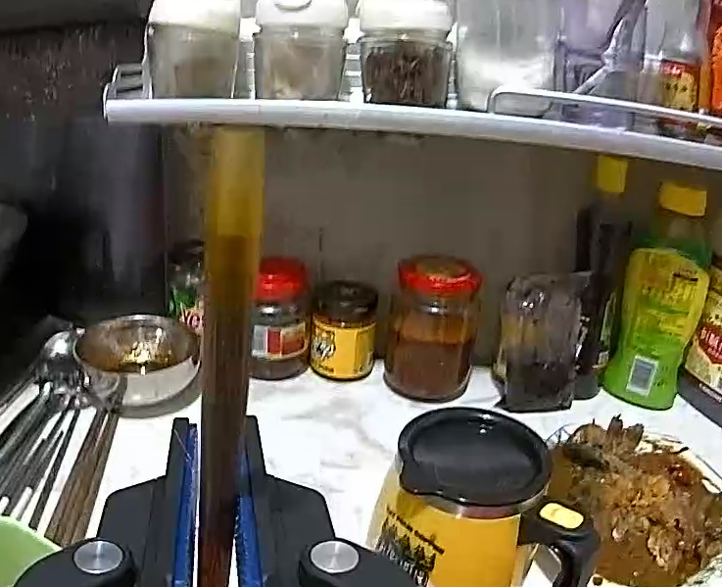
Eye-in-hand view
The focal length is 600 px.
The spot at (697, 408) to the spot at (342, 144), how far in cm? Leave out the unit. 50.2
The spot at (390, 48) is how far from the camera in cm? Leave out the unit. 48.0
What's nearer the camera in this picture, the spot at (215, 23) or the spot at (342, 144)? spot at (215, 23)
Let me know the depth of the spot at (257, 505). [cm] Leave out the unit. 8.9
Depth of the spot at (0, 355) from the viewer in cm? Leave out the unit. 57.2
